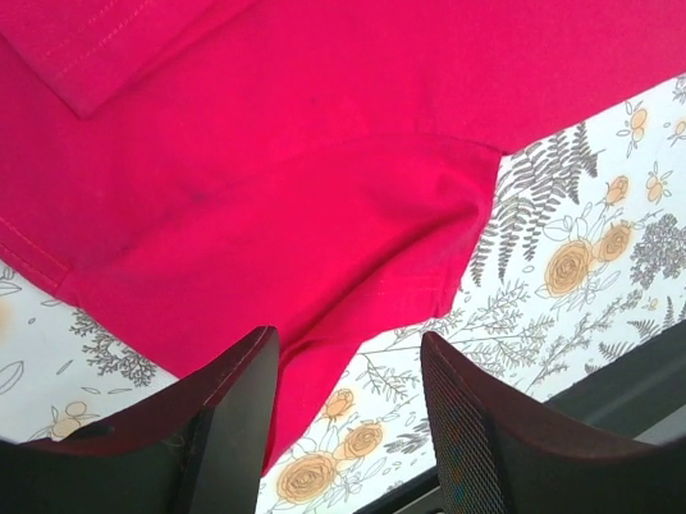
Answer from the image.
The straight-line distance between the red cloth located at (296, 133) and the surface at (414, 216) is 78 mm.
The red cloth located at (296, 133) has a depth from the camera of 211 mm.
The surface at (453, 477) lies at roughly 94 mm from the camera.
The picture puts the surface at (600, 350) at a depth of 383 mm.
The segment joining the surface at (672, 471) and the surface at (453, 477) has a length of 64 mm.
